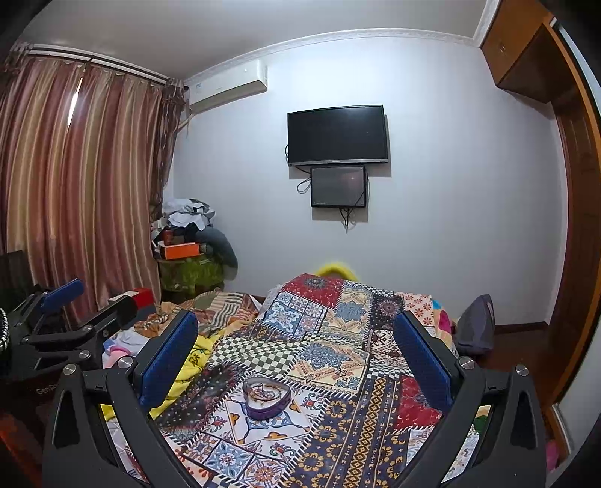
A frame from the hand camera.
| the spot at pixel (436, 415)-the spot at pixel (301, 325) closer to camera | The spot at pixel (436, 415). |
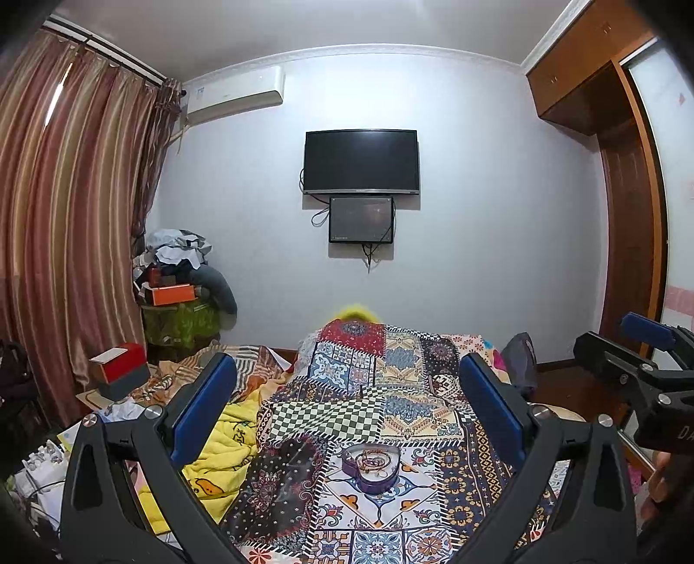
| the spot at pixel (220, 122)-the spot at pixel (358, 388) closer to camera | The spot at pixel (358, 388). |
